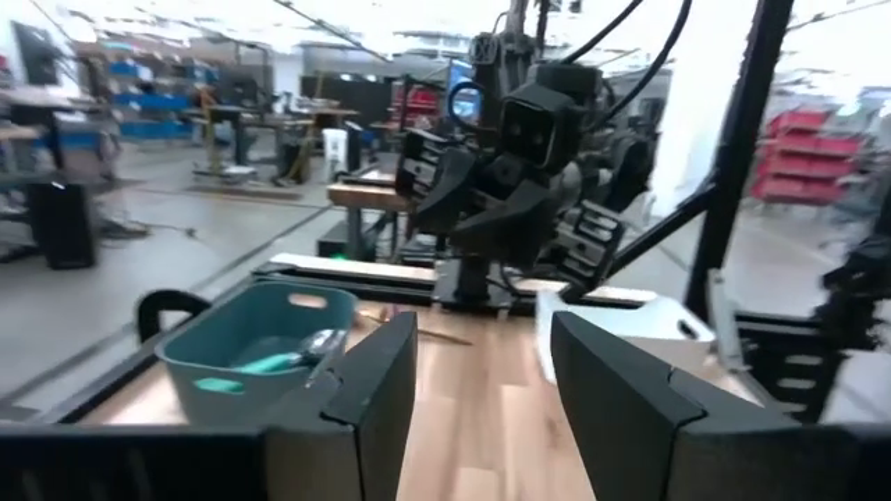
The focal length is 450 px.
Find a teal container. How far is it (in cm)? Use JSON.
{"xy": [252, 329], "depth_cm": 57.7}
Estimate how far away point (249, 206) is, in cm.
472.3
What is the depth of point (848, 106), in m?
4.571
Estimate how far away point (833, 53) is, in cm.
439.7
